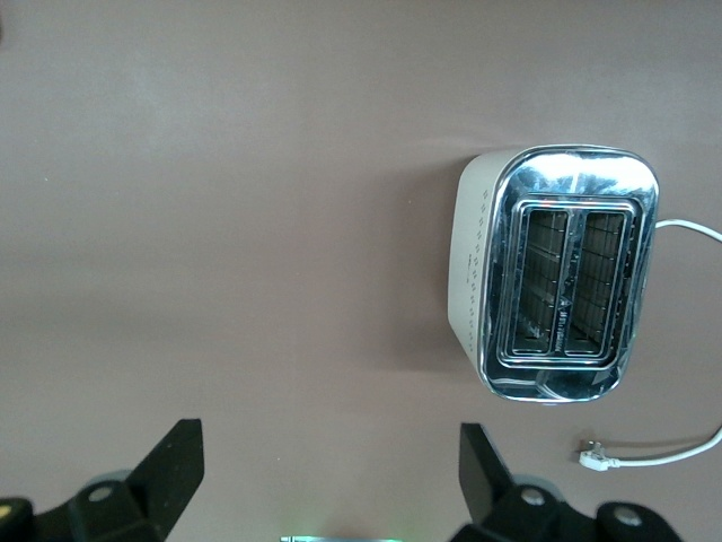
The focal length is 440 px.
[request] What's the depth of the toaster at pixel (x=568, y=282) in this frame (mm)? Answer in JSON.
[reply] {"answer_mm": 409}
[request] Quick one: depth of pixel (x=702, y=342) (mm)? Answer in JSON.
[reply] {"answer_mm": 613}
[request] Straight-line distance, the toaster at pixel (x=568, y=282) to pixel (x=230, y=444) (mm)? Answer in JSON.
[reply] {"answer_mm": 514}
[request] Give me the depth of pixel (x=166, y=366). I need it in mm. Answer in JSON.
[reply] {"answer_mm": 611}
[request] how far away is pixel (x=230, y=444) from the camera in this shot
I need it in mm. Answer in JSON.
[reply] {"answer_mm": 641}
